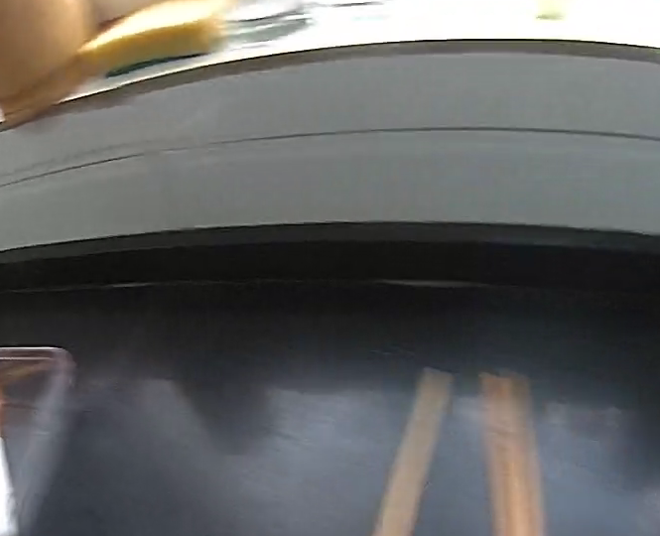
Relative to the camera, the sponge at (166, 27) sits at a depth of 36.7 centimeters.
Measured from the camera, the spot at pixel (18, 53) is 37.2 centimeters away.
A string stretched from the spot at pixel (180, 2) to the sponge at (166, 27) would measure 3.7 centimeters.
